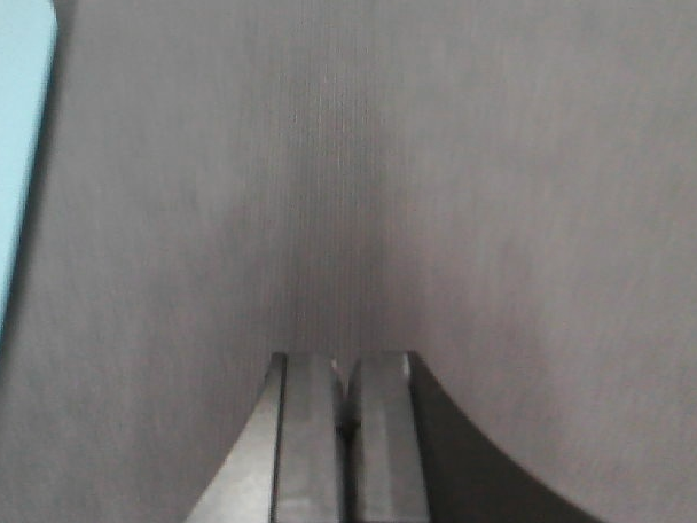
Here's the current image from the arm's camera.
Of the two, the point at (328, 80) and the point at (154, 436), the farther is the point at (328, 80).
Along the camera's viewing axis, the point at (429, 276) is 0.285 m out.
Relative to the camera, the point at (49, 241) sits at a depth of 0.285 m.
The point at (610, 139) appears at a camera distance of 0.304 m.
